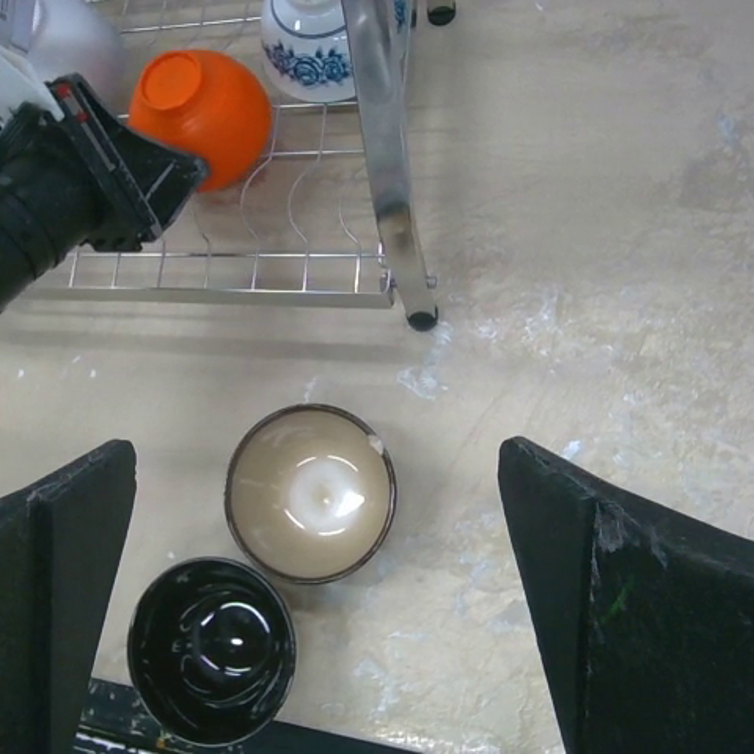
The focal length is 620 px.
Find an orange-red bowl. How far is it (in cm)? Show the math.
Pixel: (200, 102)
Edges: (151, 62), (256, 160)
Apparent size = √((256 − 151)² + (160 − 62)²) = 144 px
Physical size ≈ 10.0 cm
Distance from the camera = focal length × physical size ÷ apparent size = 620 × 10.0 ÷ 144 = 43.1 cm
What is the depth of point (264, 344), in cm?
48.2
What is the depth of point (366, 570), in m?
0.43
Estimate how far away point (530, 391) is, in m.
0.43
